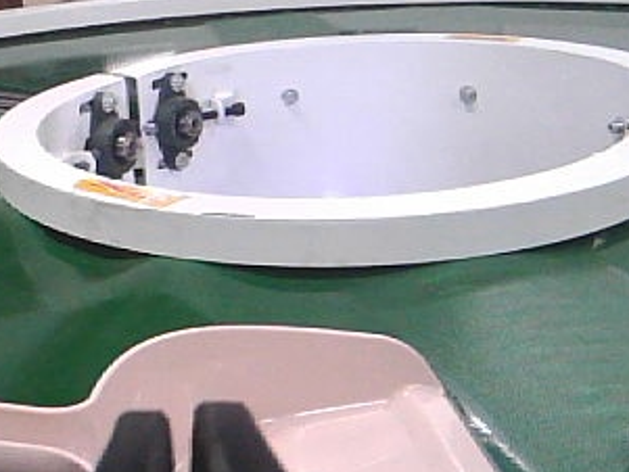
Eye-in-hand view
[INFO] the surface at (78,21) depth (from camera) (cm): 162.2
[INFO] the surface at (205,82)–the surface at (78,21) distance (cm): 57.0
[INFO] depth difference (the surface at (63,36) farther than the surface at (513,82)) (cm): 43.5
[INFO] the surface at (205,82) depth value (cm): 114.5
[INFO] depth of the surface at (130,324) (cm): 57.3
[INFO] far object the surface at (490,72) vs the surface at (498,402): surface at (490,72)
[INFO] the surface at (63,36) ↔ the surface at (498,402) distance (cm): 123.7
